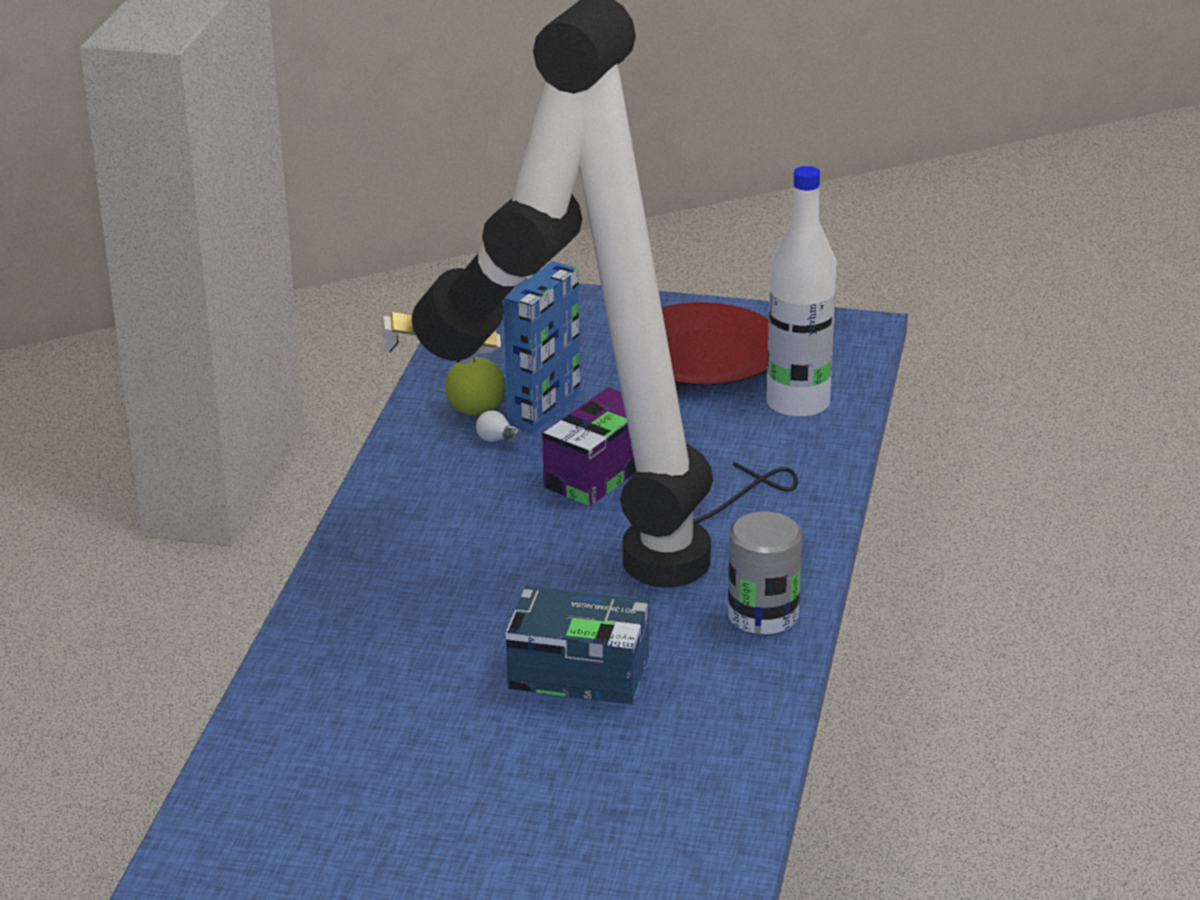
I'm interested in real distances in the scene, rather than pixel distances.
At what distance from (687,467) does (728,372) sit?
17.09 inches

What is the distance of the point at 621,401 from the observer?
284.7 cm

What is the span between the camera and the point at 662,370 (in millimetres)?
2563

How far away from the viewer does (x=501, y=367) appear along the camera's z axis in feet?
10.05

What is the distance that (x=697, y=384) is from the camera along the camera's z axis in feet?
9.92

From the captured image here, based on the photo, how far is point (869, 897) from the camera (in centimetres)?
361.3

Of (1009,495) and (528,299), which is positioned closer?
(528,299)

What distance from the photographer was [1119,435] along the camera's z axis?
4684mm

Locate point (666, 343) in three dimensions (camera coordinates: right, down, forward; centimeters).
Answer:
(6.8, -10.9, 256.7)

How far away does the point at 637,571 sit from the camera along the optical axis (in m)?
2.66

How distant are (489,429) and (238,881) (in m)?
0.77

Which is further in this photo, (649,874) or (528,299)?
(528,299)

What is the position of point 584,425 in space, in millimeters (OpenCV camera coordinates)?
(-17, -27, 2803)

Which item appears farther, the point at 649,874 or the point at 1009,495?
the point at 1009,495

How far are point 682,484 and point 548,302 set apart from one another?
0.36 m

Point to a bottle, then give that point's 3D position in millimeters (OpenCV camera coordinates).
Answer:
(801, 307), at (232, -164, 2882)

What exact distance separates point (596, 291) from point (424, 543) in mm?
607

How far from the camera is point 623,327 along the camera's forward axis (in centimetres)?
253.6
